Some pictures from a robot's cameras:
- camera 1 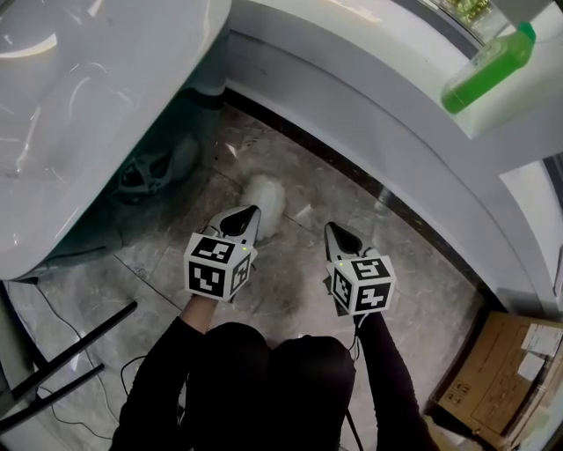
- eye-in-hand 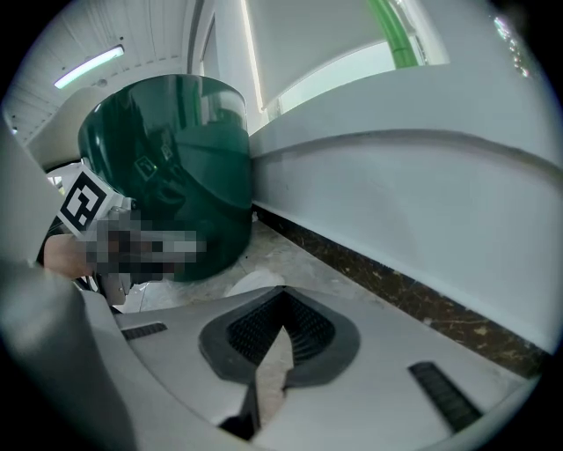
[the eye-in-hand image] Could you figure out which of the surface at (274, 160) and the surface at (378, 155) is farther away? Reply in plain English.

Between the surface at (274, 160) and the surface at (378, 155), the one lying at greater depth is the surface at (274, 160).

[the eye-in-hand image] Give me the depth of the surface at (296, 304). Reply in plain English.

The surface at (296, 304) has a depth from the camera of 8.5cm.

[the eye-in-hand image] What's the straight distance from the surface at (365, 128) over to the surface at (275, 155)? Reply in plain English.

A straight line from the surface at (365, 128) to the surface at (275, 155) would be 31.8cm long.

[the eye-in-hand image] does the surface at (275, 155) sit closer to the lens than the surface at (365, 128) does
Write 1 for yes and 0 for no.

0

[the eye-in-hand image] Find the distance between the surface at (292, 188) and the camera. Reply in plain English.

Looking through the camera, the surface at (292, 188) is about 41.2cm away.

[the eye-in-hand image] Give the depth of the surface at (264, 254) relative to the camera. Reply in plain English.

Seen from the camera, the surface at (264, 254) lies at a depth of 46.5cm.

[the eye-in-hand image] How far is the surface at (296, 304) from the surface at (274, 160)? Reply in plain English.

The direct distance between the surface at (296, 304) and the surface at (274, 160) works out to 45.8cm.

